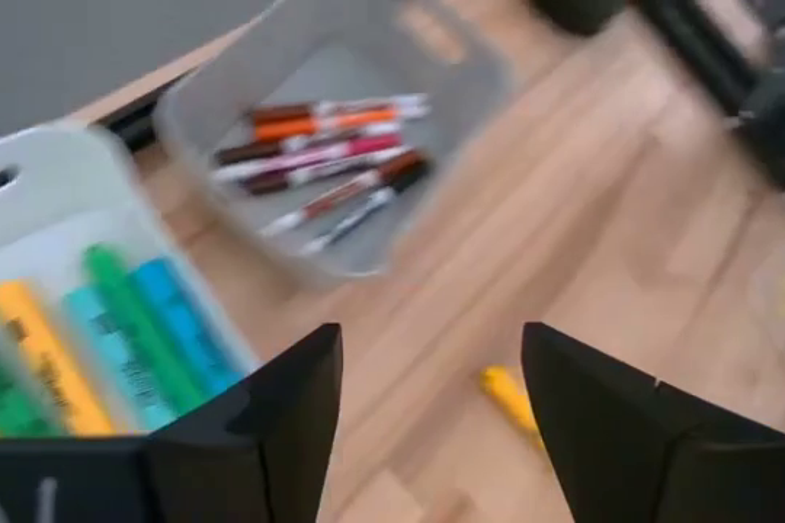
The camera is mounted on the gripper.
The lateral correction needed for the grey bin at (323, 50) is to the left.
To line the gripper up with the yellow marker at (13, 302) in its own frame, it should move 20 cm to the left and 4 cm down.
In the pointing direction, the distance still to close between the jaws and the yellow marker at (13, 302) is 12 cm.
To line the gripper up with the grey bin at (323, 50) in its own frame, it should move 6 cm to the left and 9 cm up.
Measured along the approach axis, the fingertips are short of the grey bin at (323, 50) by 29 cm.
